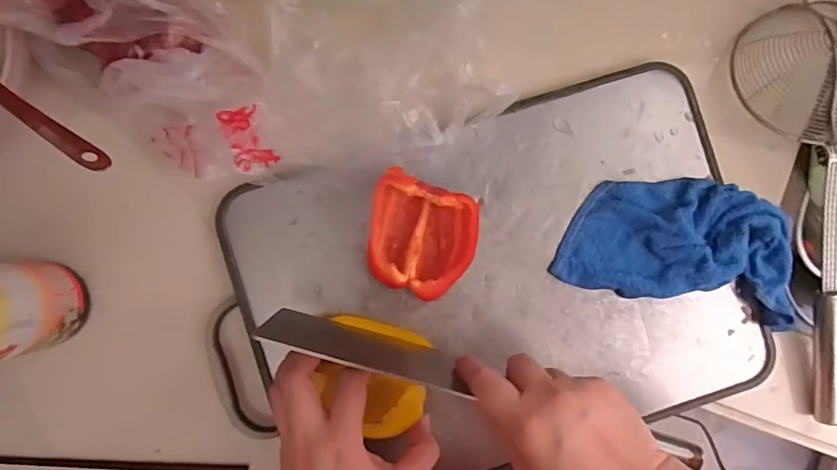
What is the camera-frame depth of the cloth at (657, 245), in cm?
41.8
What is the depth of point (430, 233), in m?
0.38
